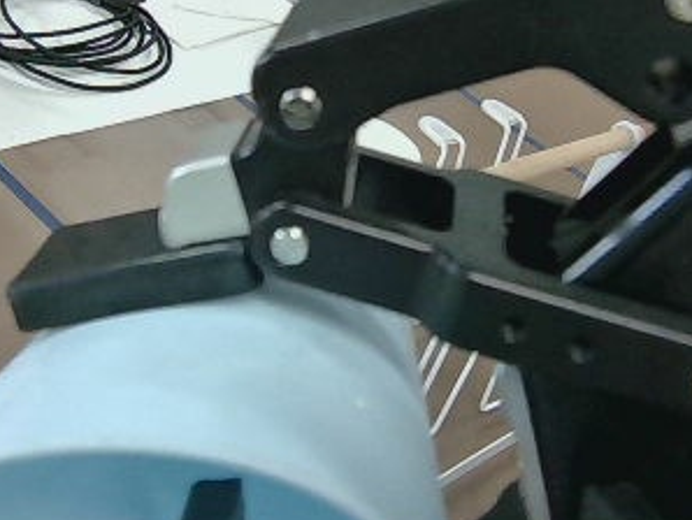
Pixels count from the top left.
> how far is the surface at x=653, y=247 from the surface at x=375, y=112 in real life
0.040 m
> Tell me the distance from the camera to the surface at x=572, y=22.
0.122 m
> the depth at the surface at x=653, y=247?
0.138 m
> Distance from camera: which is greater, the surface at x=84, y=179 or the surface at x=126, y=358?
The surface at x=84, y=179
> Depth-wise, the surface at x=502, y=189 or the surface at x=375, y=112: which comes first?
The surface at x=375, y=112
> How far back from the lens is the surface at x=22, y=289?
0.148 m
